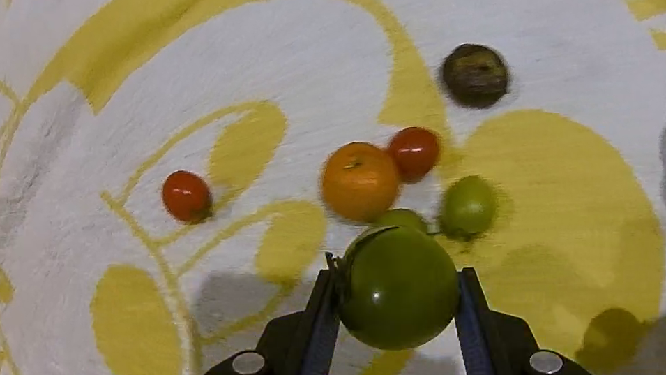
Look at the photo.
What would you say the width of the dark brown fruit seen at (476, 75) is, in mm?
Approximately 37mm.

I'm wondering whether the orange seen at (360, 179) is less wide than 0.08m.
Yes

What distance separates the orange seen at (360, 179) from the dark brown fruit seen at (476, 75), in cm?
About 9.3cm apart.

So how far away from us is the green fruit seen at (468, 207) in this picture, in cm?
Estimated at 20.6cm.

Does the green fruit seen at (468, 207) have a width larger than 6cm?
No

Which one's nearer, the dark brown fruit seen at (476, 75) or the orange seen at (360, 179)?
The closer one is the orange.

